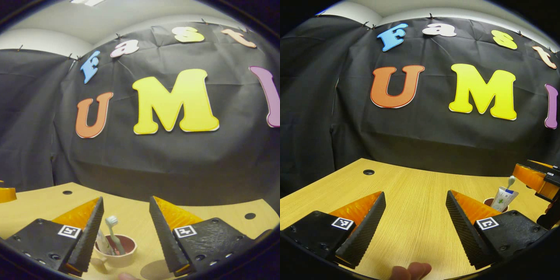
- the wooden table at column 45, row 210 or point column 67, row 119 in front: the wooden table at column 45, row 210
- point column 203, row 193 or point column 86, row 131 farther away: point column 86, row 131
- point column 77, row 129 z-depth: 74.0cm
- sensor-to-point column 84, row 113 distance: 73.2cm
